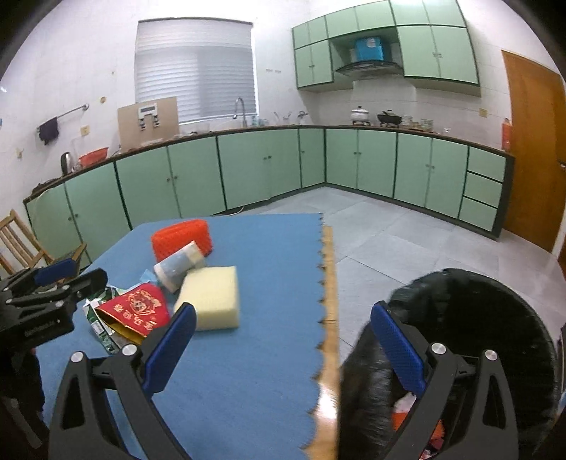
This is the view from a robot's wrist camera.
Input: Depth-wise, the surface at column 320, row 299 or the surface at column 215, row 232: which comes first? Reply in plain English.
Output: The surface at column 320, row 299 is the nearer one.
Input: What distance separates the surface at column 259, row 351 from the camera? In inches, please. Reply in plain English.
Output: I'd say 8.2 inches.
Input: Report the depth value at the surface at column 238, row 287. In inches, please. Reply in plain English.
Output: About 12.0 inches from the camera.
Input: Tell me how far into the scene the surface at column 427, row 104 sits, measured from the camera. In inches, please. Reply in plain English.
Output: It's roughly 65.3 inches from the lens.
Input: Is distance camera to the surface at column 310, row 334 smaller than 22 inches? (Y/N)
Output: Y
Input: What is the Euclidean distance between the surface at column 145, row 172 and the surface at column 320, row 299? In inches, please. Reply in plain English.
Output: Just about 64.4 inches.
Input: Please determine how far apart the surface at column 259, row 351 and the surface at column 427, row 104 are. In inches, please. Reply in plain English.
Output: roughly 107.7 inches
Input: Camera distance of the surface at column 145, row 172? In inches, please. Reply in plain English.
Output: About 52.9 inches.
